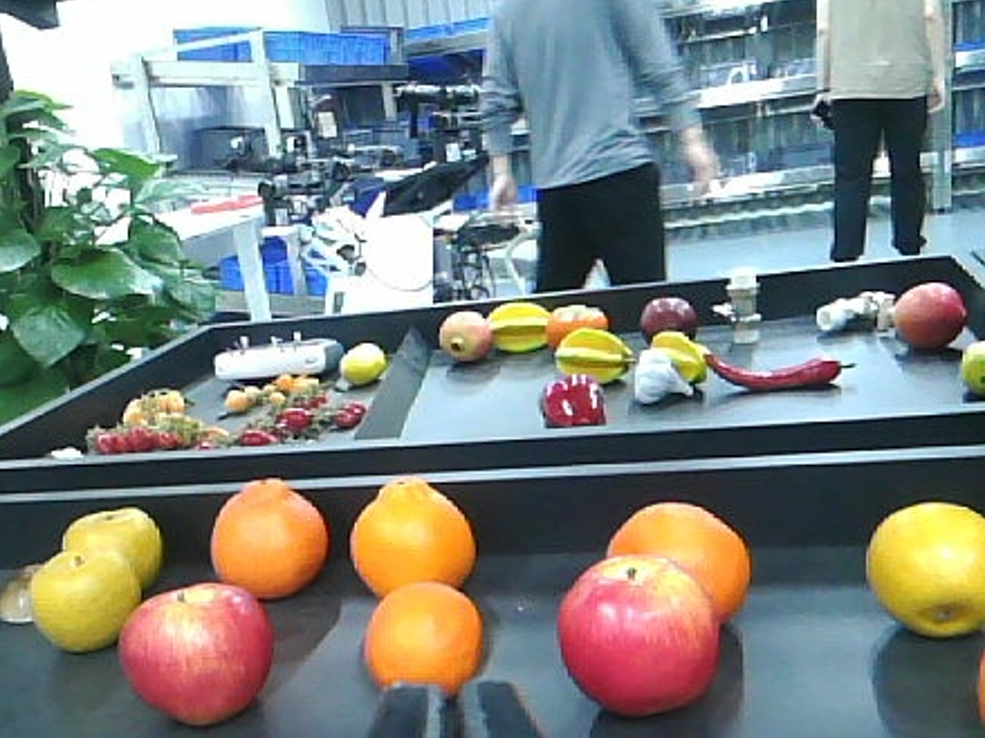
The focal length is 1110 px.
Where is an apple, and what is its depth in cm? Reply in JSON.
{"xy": [194, 647], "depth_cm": 69.5}
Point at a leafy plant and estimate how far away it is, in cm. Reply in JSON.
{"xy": [59, 277], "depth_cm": 237.5}
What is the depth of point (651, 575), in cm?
65.8
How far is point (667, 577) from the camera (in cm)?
65.5
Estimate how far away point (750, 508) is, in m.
0.87
